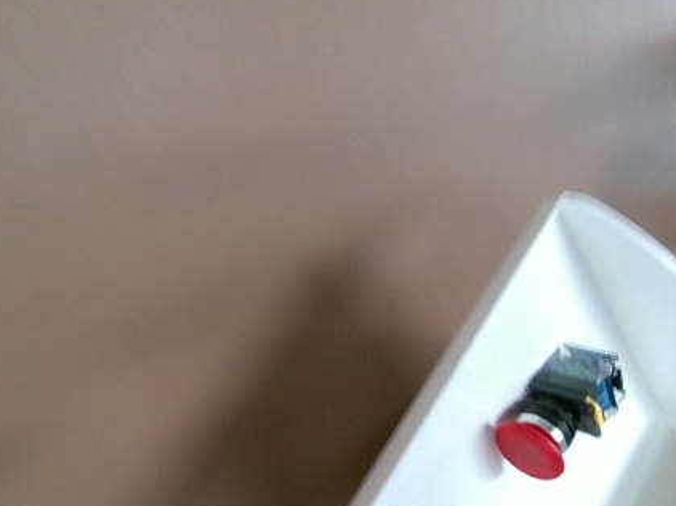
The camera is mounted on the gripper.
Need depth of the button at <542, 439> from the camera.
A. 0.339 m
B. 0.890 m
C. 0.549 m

A

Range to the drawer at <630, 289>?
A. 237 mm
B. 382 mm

B

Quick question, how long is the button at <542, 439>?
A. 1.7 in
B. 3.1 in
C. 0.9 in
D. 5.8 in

A

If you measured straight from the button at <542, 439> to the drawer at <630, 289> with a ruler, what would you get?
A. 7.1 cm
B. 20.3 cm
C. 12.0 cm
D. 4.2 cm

C

